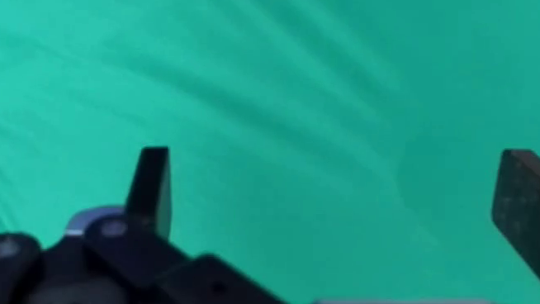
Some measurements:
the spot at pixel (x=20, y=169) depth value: 23.4 in
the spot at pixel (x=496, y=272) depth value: 30.9 in
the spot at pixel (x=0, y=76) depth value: 21.8 in
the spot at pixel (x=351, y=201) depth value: 27.4 in
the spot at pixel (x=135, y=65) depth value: 22.8 in
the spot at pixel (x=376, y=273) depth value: 29.3 in
